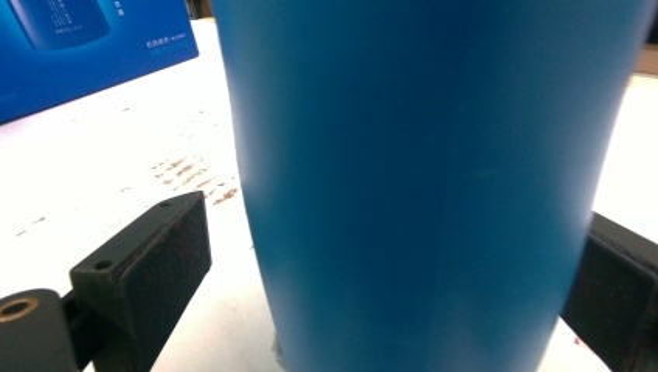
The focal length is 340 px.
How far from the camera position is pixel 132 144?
0.247m

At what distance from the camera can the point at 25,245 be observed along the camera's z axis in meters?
0.170

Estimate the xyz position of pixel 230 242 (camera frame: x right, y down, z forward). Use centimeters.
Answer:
(-4.7, 2.7, 16.1)

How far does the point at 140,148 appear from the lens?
24.1 cm

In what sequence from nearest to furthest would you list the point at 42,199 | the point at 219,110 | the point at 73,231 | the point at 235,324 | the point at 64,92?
the point at 235,324, the point at 73,231, the point at 42,199, the point at 219,110, the point at 64,92

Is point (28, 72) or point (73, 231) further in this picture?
point (28, 72)

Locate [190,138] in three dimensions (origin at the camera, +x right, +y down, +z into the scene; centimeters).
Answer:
(-10.1, -3.4, 24.6)

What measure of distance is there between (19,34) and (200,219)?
0.329 meters

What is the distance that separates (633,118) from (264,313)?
26.0cm

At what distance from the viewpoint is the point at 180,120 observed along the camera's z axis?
27.4cm

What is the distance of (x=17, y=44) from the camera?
0.934ft

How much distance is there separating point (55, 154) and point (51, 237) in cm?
10.5

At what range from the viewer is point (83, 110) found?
30.7 centimetres

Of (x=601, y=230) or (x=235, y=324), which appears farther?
(x=235, y=324)

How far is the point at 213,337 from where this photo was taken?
0.124m

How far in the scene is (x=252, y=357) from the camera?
11.7cm

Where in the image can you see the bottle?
(419, 177)

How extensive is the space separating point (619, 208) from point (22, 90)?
442 mm
